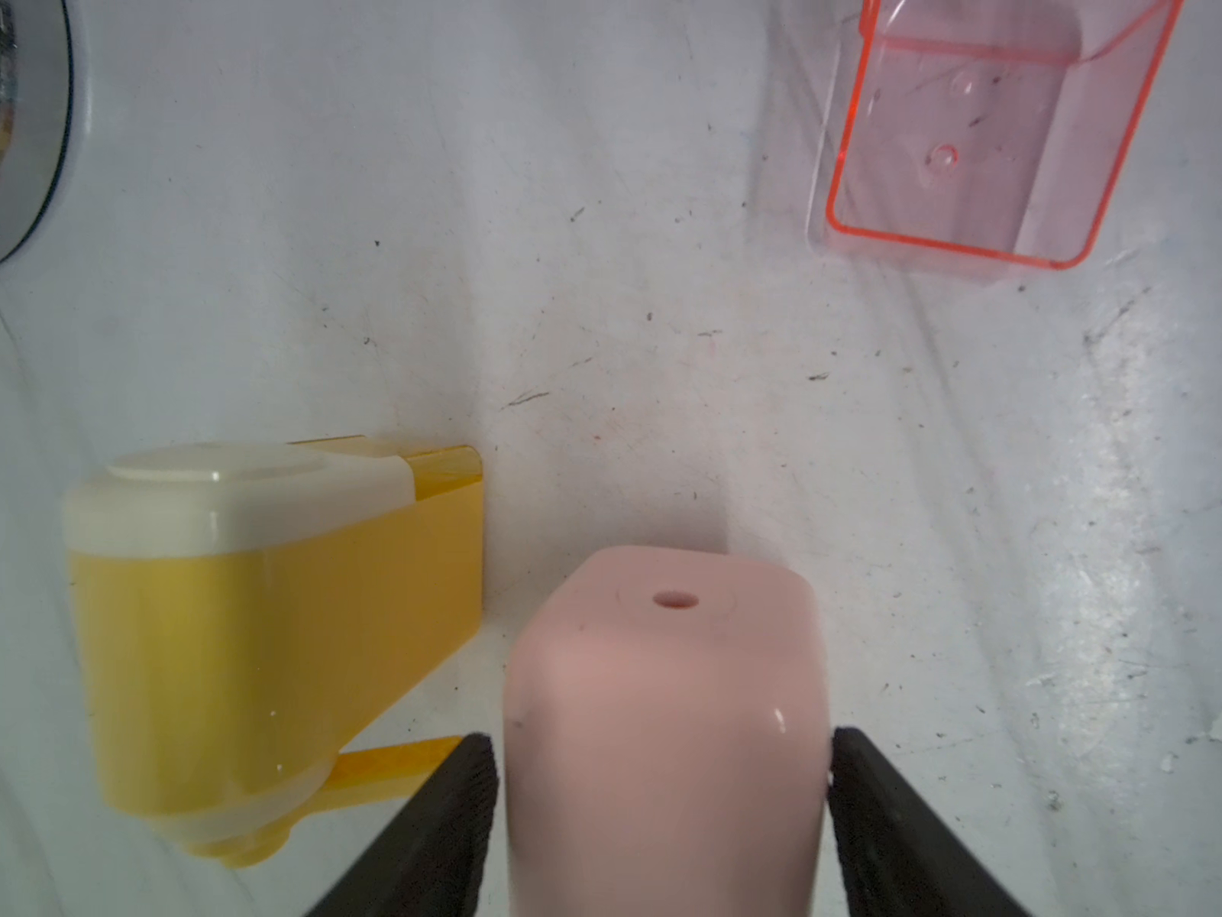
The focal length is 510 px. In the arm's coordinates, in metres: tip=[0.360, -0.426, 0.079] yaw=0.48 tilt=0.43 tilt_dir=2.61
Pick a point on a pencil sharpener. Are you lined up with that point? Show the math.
Pencil sharpener: pixel (665, 714)
Where the gripper would land: (632, 749)
Error right in the picture ≈ 0.010 m
Error up in the picture ≈ 0.020 m
Picture right, in the arm's axes = (cos(yaw), sin(yaw)) = (cos(0.48), sin(0.48)) = (0.887, 0.462)
Picture up, in the arm's axes = (-sin(yaw), cos(yaw)) = (-0.462, 0.887)
Move = error right × picture right + error up × picture up = 0.010 × (0.887, 0.462) + 0.020 × (-0.462, 0.887) = (0.000, 0.022) m
Goal = tip + move = (0.360, -0.426) + (0.000, 0.022) = (0.360, -0.404) m
Length of the move = √(0.000² + 0.022²) = 0.022 m
Lined up (within 0.02 m)? 0.022 ≥ 0.02, so no
